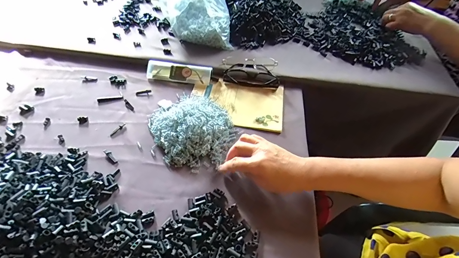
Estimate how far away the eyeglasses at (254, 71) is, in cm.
59.3
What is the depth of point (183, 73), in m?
0.58
